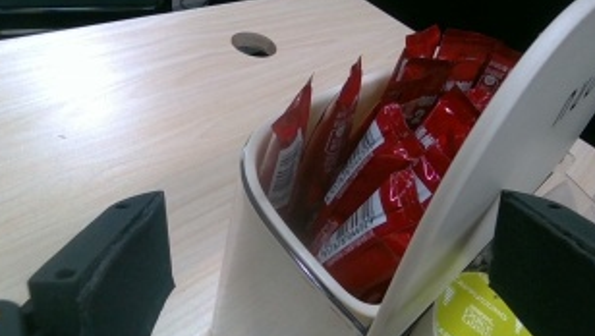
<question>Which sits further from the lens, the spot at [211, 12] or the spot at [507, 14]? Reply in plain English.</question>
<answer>The farther one is the spot at [507, 14].</answer>
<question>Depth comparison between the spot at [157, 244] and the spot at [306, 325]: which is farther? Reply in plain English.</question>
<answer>My answer is the spot at [306, 325].</answer>
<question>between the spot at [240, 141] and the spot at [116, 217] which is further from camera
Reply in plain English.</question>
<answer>The spot at [240, 141] is deeper.</answer>
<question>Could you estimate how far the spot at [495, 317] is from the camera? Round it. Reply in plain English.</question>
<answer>Roughly 0.14 metres.</answer>
